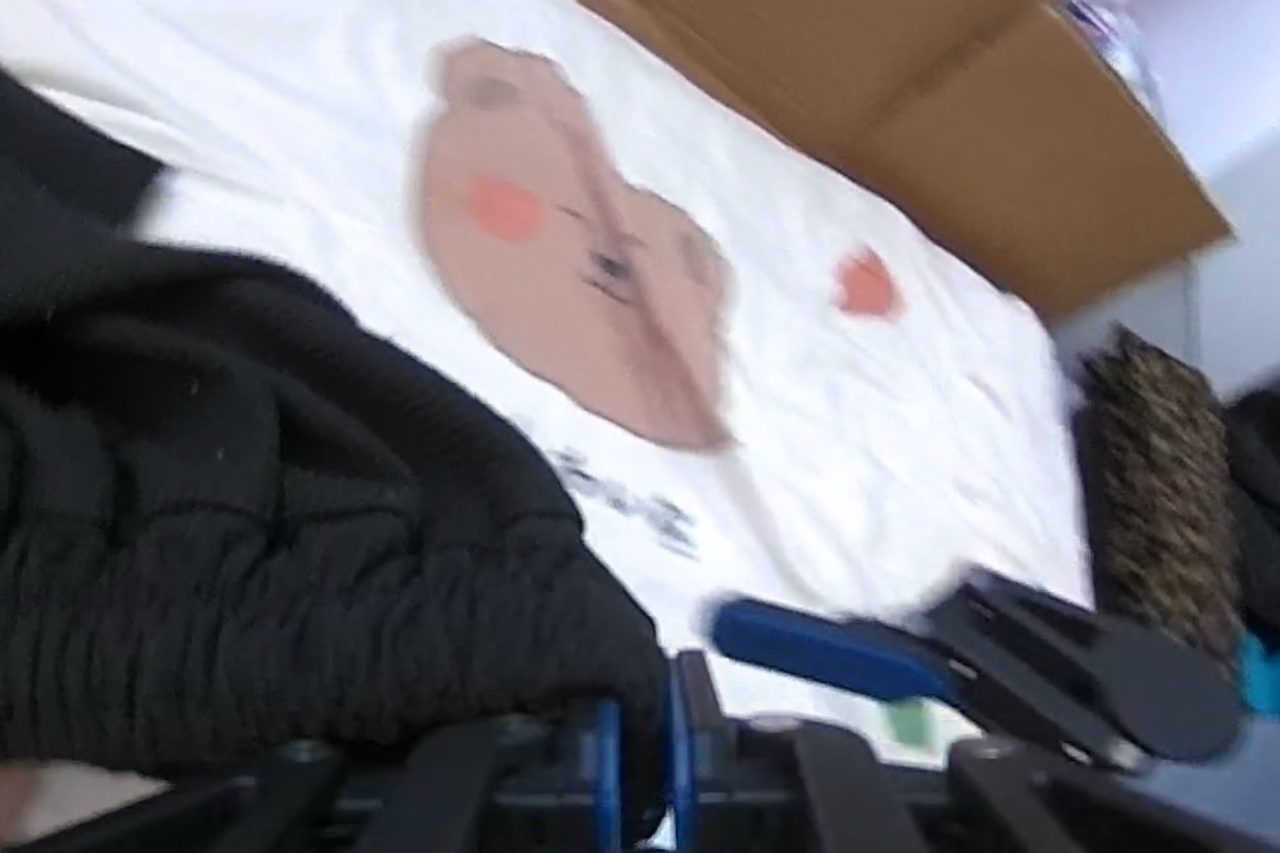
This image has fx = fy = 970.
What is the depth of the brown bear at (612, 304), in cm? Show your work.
Physical size ≈ 21.3 cm
Opposite edges: (438, 109), (727, 432)
Size in pixels = sqrt((727 - 438)^2 + (432 - 109)^2) = 433 px
Distance = focal length * physical size / size in pixels = 970 * 21.3 / 433 = 47.7 cm
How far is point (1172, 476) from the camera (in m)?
0.648
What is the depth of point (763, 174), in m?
0.609
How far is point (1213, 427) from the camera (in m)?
0.758
